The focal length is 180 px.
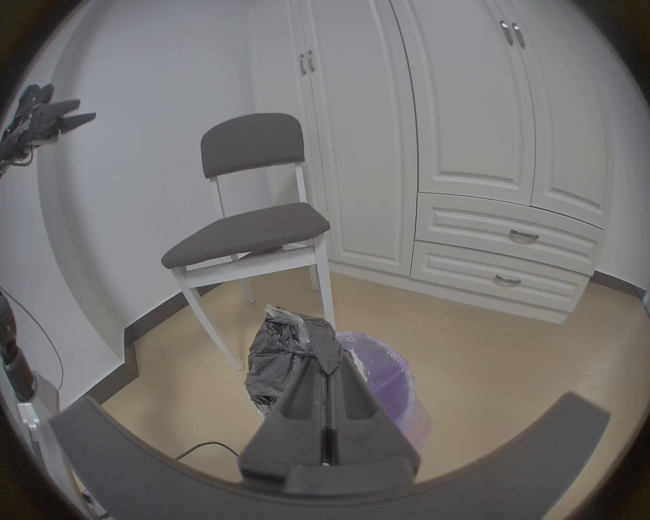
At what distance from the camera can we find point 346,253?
0.881 m

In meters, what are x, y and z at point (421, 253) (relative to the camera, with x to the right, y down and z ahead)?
(0.390, -0.029, 0.649)

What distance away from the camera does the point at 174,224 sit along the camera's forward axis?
752 mm

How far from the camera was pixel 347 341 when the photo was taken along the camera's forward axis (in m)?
0.324

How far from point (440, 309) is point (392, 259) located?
0.300m

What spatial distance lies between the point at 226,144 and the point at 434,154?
2.359 feet

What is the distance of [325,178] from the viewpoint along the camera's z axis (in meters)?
0.744

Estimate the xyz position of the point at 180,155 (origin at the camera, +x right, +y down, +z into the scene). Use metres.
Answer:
(-0.771, -0.556, 0.679)

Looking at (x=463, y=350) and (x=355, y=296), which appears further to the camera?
(x=355, y=296)

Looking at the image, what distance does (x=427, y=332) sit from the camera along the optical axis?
558 mm

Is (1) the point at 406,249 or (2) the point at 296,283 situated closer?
(1) the point at 406,249

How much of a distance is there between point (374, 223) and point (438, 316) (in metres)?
0.461

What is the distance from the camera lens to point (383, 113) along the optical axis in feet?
1.590

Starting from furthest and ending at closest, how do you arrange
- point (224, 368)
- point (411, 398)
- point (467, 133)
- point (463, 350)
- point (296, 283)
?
1. point (296, 283)
2. point (224, 368)
3. point (463, 350)
4. point (467, 133)
5. point (411, 398)

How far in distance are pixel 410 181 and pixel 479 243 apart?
1.096 ft

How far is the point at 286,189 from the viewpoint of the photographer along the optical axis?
89.5cm

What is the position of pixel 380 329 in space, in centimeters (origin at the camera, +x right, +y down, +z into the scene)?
(20.8, 25.8, 61.0)

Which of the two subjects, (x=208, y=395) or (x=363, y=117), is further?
(x=363, y=117)

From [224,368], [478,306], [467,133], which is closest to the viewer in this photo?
[467,133]

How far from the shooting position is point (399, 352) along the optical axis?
1.687ft

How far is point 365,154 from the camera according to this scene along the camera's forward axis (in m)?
0.597

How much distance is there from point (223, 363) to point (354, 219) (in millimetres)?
785

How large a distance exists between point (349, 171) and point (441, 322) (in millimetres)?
701
